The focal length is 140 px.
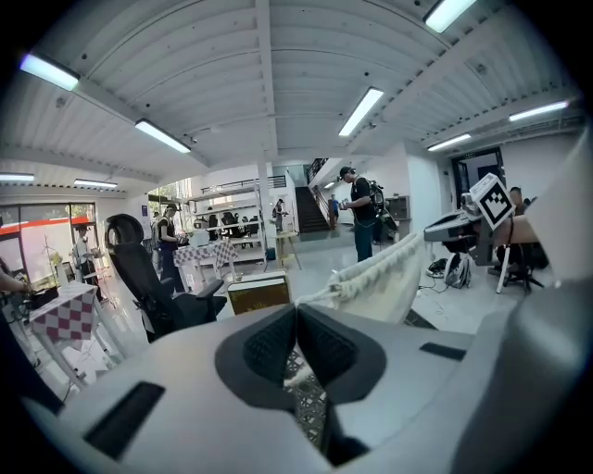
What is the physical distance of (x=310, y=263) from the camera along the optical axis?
121.52 inches

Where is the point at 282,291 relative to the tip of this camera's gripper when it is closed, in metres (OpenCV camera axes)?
(-0.043, 0.090, 0.239)

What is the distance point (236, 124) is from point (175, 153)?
5.583 ft

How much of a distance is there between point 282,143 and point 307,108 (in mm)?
1277

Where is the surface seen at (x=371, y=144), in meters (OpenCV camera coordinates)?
(2.177, -2.636, 3.323)

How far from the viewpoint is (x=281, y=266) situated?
305.4cm

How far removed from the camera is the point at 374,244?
3782 mm

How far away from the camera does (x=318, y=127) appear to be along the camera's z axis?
2.56 meters

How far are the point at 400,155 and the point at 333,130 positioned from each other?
2.08 meters

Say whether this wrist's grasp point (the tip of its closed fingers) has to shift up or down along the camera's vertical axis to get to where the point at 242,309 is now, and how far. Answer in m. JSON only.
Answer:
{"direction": "down", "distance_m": 0.142}

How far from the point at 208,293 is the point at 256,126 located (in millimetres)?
2957

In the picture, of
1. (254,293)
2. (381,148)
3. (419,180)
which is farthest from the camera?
(381,148)

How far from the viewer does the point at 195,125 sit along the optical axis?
1.76 m

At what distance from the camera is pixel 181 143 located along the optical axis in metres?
1.71

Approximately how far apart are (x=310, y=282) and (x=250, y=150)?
3.46 metres

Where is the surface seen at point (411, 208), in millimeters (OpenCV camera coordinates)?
(3079, -725, 3043)

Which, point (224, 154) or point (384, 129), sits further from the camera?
point (224, 154)

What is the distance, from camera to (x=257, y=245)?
428.0 centimetres

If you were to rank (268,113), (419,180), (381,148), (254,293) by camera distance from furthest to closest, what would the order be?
1. (381,148)
2. (419,180)
3. (268,113)
4. (254,293)

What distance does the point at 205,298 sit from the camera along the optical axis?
2.260ft

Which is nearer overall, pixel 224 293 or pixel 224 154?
pixel 224 293

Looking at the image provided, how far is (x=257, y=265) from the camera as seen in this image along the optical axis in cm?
327.4

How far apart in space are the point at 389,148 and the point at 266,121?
11.800 ft

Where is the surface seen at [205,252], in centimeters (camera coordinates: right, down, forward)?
(-134.1, 24.2, 186.4)

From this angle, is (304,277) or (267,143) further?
(267,143)

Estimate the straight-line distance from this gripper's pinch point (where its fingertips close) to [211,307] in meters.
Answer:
0.95

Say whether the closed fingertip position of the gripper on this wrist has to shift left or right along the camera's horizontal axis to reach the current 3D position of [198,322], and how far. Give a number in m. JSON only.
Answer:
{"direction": "left", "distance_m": 0.601}
